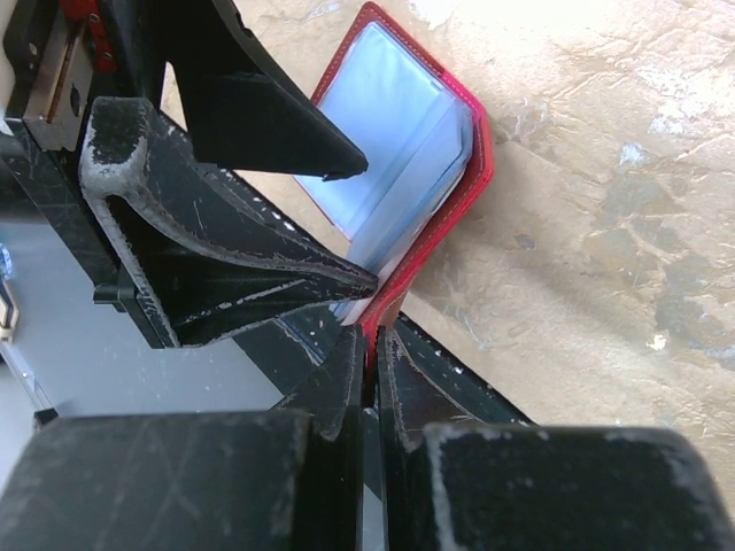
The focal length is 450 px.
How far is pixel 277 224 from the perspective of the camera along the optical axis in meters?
0.295

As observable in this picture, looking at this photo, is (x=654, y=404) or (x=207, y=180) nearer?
(x=207, y=180)

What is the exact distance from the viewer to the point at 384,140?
22.4 cm

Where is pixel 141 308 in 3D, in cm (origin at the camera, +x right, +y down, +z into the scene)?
(-7.0, 0.8, 13.5)

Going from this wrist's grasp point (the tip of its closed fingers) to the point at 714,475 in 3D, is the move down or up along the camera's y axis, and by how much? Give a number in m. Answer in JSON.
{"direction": "down", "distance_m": 0.059}

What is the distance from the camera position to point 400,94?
215 millimetres

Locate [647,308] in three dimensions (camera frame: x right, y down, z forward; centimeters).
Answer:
(10.8, 1.0, 17.9)

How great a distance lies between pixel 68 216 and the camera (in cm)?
11.6

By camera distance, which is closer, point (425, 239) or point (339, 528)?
point (339, 528)

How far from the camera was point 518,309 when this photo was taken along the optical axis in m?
0.212

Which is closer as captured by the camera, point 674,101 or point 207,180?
point 207,180

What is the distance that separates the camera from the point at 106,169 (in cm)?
8.2

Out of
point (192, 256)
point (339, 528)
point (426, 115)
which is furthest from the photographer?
point (426, 115)

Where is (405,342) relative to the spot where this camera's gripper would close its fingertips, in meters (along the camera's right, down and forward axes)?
(0.018, 0.016, 0.103)

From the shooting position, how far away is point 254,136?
186mm

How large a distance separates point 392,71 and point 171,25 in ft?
0.341

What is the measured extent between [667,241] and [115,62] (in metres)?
0.191

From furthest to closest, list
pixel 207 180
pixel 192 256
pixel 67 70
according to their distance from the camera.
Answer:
pixel 192 256
pixel 207 180
pixel 67 70

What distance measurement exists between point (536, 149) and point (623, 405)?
11.6 centimetres

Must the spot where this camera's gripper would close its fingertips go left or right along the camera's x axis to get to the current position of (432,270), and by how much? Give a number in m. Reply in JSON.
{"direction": "right", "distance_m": 0.030}

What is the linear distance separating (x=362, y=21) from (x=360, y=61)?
19 mm

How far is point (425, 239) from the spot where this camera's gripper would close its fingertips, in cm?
4.7

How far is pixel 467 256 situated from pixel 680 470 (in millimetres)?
194

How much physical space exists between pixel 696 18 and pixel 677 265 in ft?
0.282

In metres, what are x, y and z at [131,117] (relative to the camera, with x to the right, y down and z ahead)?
(-0.048, -0.032, 0.088)

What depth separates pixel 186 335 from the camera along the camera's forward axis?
162 mm

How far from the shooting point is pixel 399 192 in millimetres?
218
